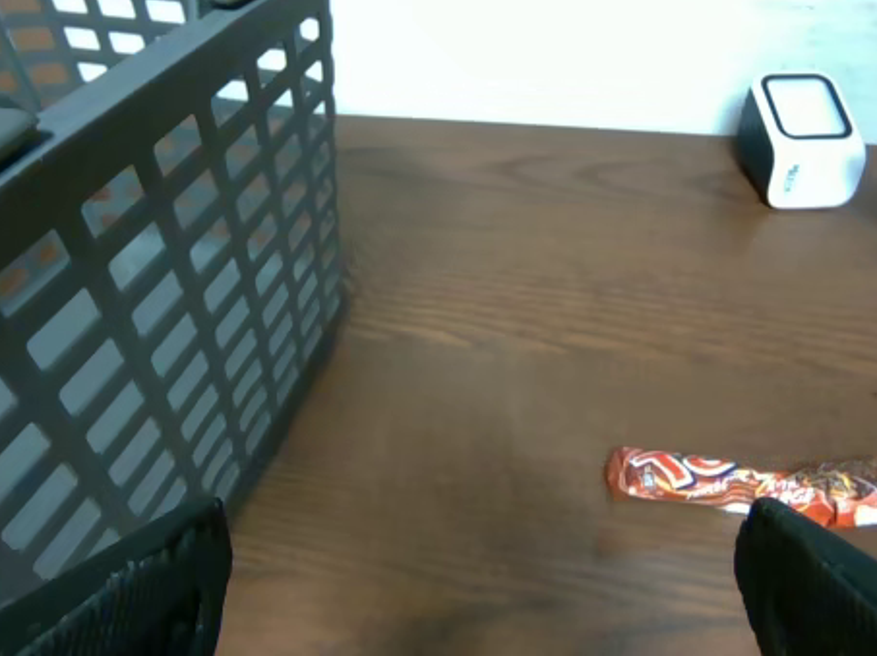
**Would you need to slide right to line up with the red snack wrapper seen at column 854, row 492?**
Yes

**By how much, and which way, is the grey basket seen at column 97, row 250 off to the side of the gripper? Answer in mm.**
It comes to 120 mm left.

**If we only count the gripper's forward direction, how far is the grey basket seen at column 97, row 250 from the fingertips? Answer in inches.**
Looks like 4.5 in.

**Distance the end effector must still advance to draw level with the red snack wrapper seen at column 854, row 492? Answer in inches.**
8.8 in in the pointing direction.

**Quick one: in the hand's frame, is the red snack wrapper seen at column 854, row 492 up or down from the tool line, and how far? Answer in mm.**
Shift 198 mm down.

